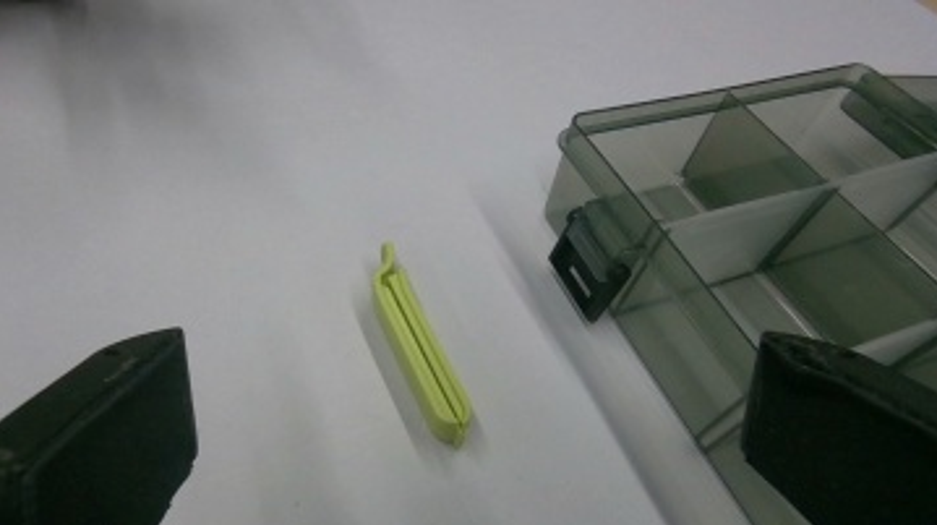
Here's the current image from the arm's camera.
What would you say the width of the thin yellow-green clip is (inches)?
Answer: 0.5 in
